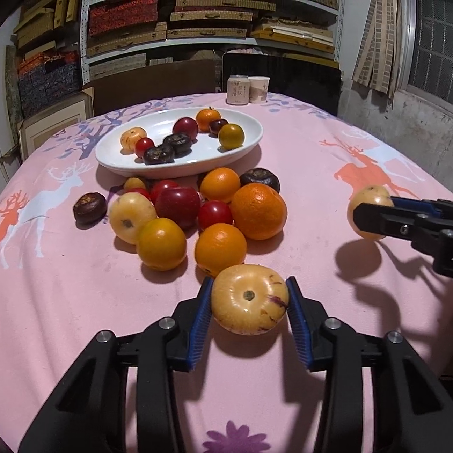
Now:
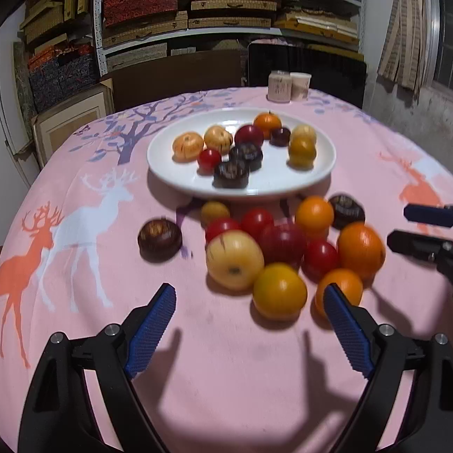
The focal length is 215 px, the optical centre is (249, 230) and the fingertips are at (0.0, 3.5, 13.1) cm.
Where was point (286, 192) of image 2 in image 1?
[200, 166]
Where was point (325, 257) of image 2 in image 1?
[216, 215]
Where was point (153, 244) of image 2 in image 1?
[82, 210]
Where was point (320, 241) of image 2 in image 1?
[215, 202]
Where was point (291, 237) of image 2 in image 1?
[182, 197]
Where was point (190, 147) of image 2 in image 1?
[134, 139]
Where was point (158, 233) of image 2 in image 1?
[87, 202]
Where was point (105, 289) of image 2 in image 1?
[42, 246]
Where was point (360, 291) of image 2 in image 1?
[244, 245]
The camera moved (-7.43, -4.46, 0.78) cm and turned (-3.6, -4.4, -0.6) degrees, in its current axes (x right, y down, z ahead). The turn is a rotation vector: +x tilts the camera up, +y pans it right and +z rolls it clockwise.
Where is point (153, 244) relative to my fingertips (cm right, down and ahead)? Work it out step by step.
In image 1: (82, 210)
Lens distortion: too large to triangulate
Estimated depth: about 17.3 cm
Right of the camera: about -8.3 cm
Down from the camera: about 1.2 cm
From the fingertips = (right, down, depth) - fingertips = (-8.3, 1.2, 17.3) - (0.0, 3.5, 13.1) = (-8.3, -2.3, 4.2) cm
If I closed now, would that point be between the fingertips? no
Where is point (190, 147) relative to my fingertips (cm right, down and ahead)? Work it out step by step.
In image 1: (134, 139)
Lens distortion: too large to triangulate
Estimated depth: about 26.1 cm
Right of the camera: about -7.7 cm
Down from the camera: about -10.9 cm
From the fingertips = (right, down, depth) - fingertips = (-7.7, -10.9, 26.1) - (0.0, 3.5, 13.1) = (-7.7, -14.4, 13.0) cm
If I closed now, would that point be between the fingertips? no
